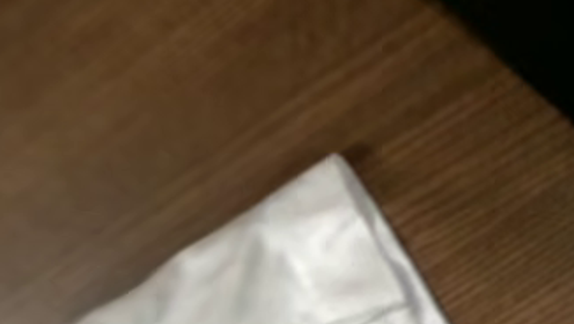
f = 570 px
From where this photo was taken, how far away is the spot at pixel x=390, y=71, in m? 0.179 m.
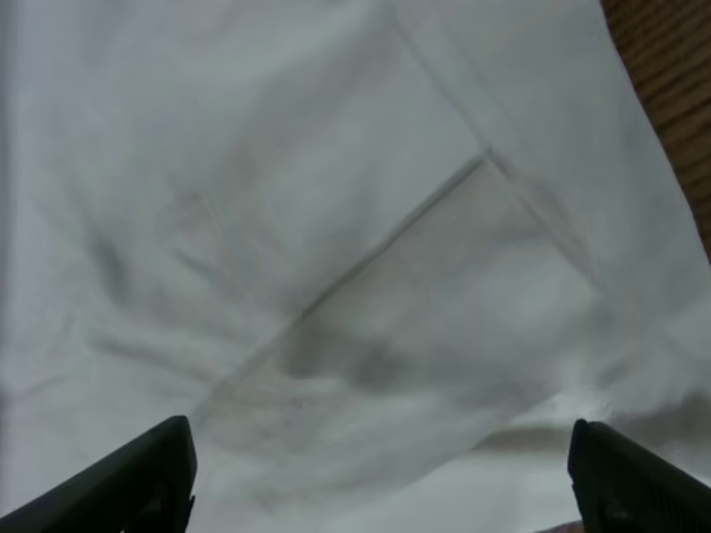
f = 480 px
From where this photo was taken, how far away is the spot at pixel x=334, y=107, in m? 0.093 m.
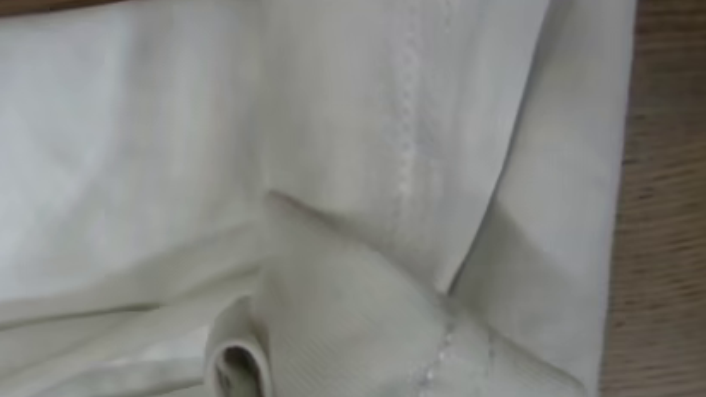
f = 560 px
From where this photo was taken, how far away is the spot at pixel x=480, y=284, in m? 0.129 m.
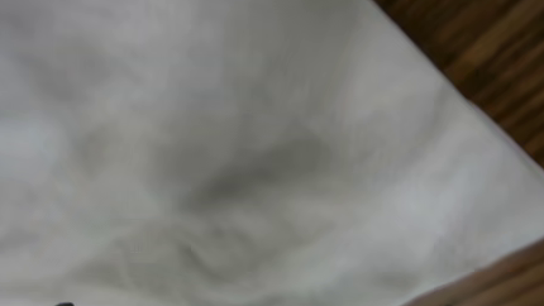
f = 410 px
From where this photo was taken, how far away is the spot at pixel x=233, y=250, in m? 0.119 m.
